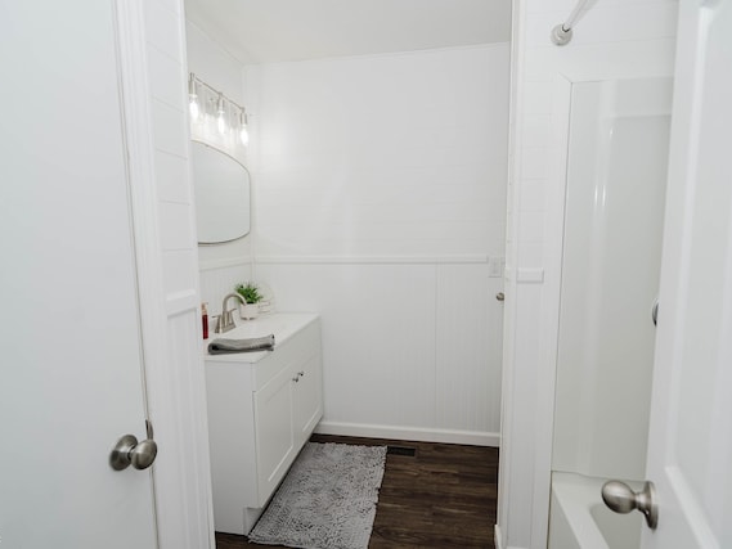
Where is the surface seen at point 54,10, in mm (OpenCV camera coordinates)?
(-493, -418, 596)

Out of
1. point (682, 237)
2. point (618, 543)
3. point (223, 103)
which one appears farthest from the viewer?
point (223, 103)

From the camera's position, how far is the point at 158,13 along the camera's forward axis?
0.87 m

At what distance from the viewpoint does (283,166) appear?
2.61 meters

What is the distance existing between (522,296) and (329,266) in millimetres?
1463

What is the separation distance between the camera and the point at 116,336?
0.73 metres

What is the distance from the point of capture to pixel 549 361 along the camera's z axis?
1.46 meters

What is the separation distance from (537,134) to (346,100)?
1.50 meters

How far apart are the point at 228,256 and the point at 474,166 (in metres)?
1.69

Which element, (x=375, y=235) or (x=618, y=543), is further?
(x=375, y=235)

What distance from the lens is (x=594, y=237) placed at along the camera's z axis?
142 centimetres

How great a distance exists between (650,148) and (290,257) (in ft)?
6.86

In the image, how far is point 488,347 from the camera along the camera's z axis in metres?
2.45

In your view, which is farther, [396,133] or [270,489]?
[396,133]

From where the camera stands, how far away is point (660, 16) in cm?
128

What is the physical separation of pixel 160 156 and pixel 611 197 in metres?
1.52

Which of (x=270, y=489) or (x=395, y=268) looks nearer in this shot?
(x=270, y=489)

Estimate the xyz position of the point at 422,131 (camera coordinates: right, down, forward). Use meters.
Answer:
(0.38, -0.94, 2.43)

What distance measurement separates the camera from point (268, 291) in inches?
105

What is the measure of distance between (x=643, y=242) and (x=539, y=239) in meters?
0.40

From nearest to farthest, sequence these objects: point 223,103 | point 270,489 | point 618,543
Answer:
point 618,543 → point 270,489 → point 223,103

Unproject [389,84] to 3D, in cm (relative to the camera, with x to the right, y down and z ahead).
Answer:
(16, -126, 244)

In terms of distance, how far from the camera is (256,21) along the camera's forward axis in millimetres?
2063
